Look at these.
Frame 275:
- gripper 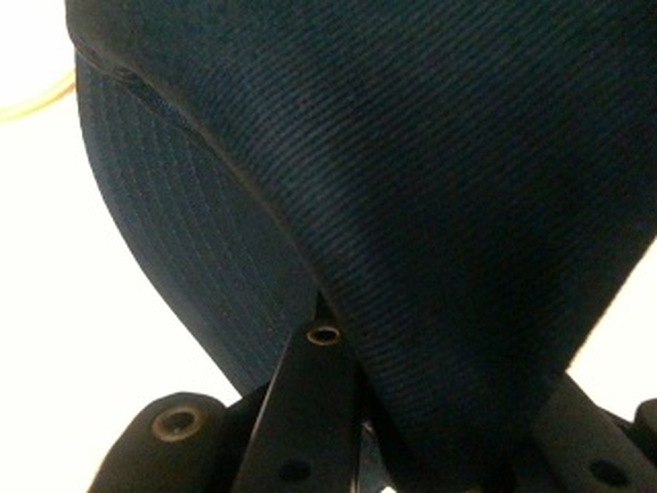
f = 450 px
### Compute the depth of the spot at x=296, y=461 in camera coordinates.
5.4 centimetres

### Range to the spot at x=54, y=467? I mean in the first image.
22.6 centimetres

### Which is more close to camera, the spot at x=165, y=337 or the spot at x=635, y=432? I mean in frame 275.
The spot at x=635, y=432

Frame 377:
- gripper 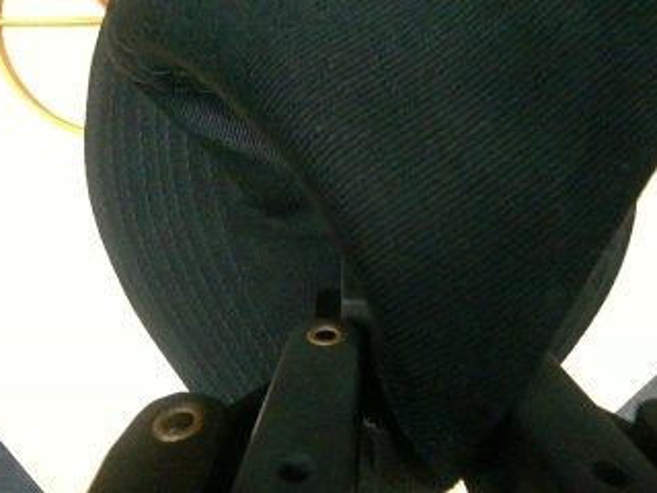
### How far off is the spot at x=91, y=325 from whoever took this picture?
29.5 centimetres

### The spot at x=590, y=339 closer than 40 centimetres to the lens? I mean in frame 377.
Yes

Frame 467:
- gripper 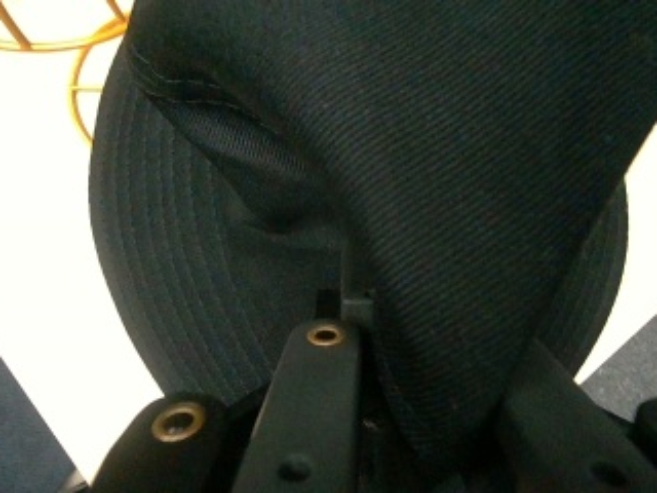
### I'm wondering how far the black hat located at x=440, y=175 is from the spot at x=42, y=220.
40.0 centimetres

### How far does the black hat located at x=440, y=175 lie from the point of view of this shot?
6.2 centimetres

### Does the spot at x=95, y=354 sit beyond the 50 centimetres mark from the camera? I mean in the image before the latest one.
No

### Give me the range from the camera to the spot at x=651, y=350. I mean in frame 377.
30.3 centimetres

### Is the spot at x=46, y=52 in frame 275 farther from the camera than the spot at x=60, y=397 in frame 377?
No

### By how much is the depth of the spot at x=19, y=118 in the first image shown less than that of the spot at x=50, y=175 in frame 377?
9.7 centimetres

